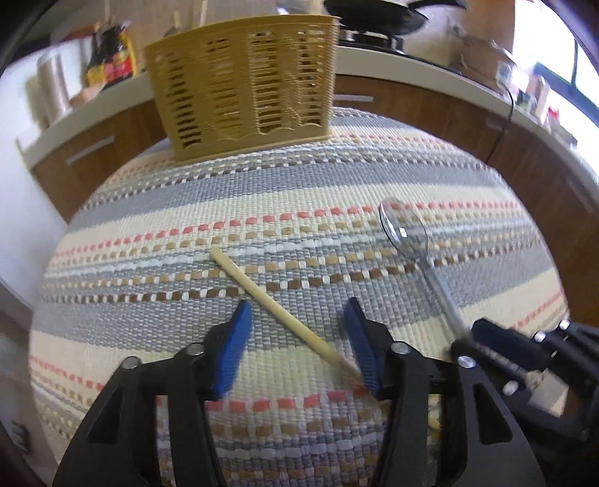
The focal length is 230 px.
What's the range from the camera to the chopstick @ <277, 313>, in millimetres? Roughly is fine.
roughly 130 mm

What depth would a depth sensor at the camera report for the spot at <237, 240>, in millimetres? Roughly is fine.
roughly 162 mm

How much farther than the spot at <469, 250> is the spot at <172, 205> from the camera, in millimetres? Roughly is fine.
roughly 31 mm

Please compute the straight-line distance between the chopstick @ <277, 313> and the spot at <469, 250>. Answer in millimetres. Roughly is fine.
roughly 163 mm

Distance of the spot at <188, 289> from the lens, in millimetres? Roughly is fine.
roughly 139 mm

